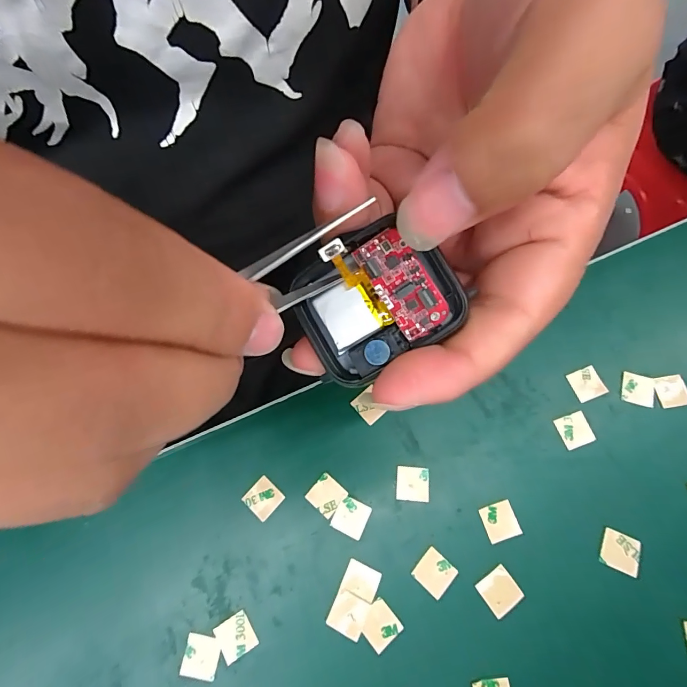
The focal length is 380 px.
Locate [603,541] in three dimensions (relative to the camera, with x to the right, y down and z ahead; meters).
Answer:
(0.118, 0.089, 0.171)

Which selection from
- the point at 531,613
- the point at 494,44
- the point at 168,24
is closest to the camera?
the point at 494,44

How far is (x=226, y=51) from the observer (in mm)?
157

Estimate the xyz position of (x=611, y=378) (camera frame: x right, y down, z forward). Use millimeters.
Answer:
(137, 18, 193)

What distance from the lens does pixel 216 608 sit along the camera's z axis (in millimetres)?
169

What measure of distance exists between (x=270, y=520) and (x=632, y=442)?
179 mm

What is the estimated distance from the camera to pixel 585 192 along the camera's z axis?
0.336 feet

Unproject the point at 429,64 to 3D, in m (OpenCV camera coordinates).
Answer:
(0.029, -0.093, 0.127)

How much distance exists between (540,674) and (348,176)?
206 millimetres

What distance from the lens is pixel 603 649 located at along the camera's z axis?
0.523 ft

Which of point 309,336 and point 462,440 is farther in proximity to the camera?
point 462,440

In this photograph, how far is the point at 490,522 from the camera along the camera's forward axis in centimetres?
17.5

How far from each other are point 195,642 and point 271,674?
0.036 metres

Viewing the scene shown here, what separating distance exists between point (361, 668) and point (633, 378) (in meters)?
0.185

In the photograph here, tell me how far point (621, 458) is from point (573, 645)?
8.4 centimetres

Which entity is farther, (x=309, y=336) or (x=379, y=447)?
(x=379, y=447)

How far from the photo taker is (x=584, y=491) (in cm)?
17.9

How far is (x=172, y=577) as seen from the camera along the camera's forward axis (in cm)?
17.5

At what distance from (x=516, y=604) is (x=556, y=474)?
0.060 metres

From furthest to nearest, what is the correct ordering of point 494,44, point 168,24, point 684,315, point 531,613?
point 684,315, point 531,613, point 168,24, point 494,44

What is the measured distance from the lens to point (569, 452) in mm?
184

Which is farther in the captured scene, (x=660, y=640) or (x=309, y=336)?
(x=660, y=640)

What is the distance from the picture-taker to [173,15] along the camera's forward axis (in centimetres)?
13.9
